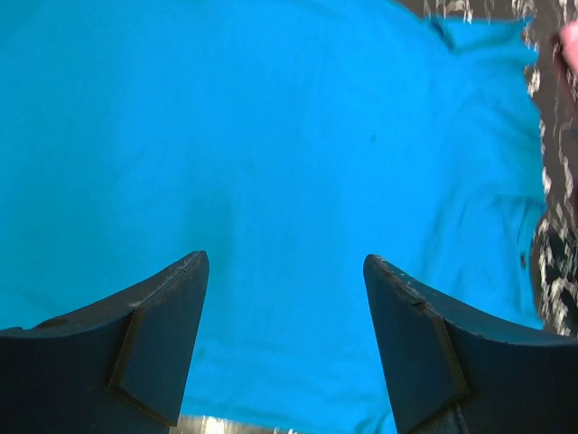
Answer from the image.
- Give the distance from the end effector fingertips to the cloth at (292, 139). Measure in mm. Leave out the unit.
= 209
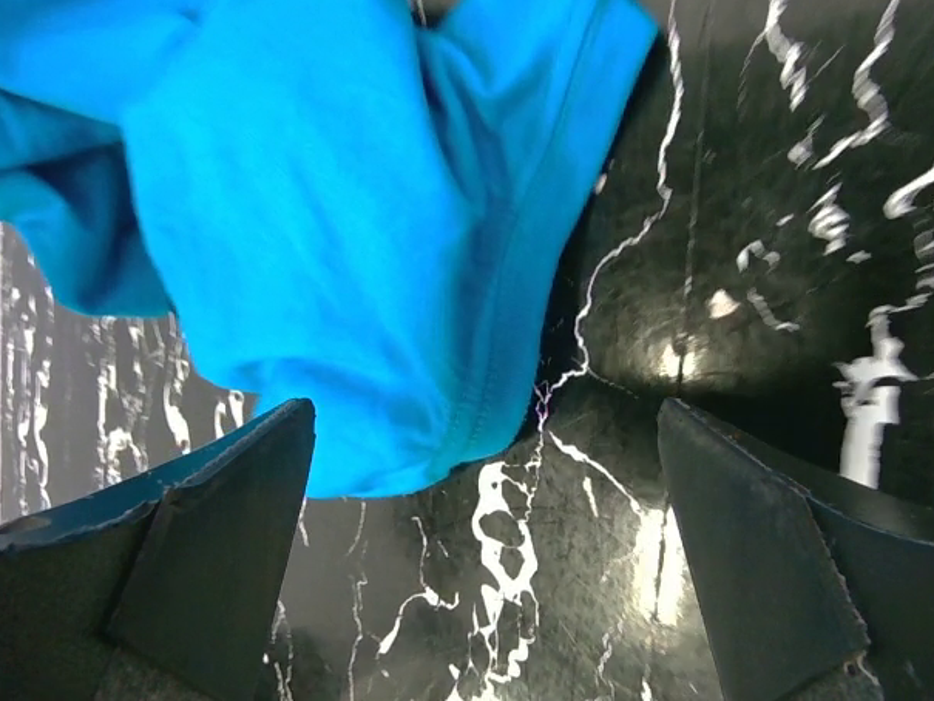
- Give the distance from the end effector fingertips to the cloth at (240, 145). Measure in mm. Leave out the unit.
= 102
